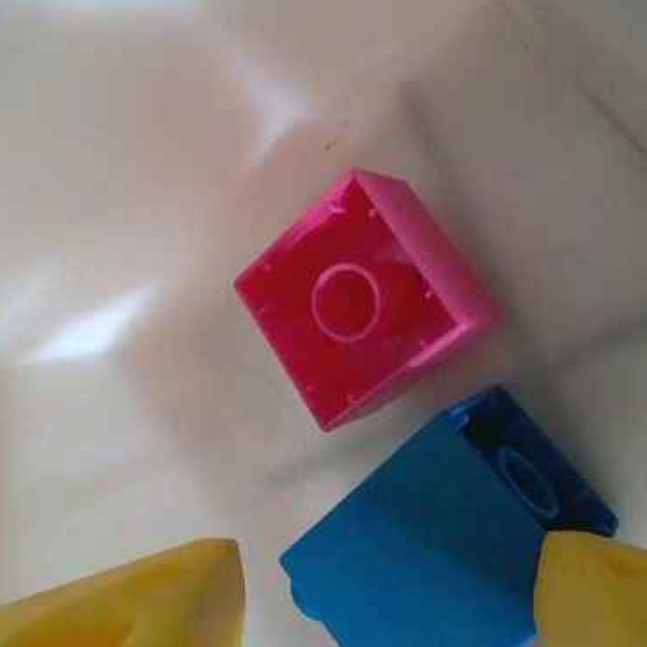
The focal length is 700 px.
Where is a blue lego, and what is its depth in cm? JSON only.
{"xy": [415, 573], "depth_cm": 10.2}
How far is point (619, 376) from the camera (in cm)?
11.9
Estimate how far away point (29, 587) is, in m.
0.20
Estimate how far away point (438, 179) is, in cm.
13.0
